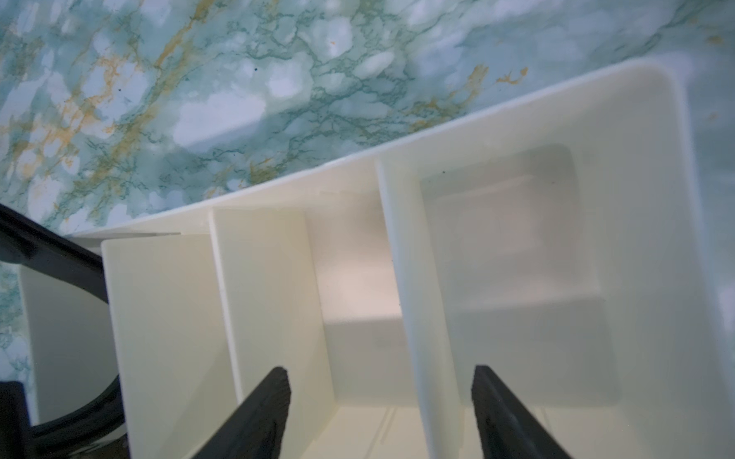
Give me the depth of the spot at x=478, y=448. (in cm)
Approx. 12.2 centimetres.
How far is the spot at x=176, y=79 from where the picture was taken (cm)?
Approx. 20.8 centimetres.
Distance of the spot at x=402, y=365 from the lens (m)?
Approx. 0.155 metres.
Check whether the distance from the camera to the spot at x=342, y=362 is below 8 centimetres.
No.
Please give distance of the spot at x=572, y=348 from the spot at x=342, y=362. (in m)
Approx. 0.118 metres.
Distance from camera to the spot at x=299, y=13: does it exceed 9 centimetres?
Yes.
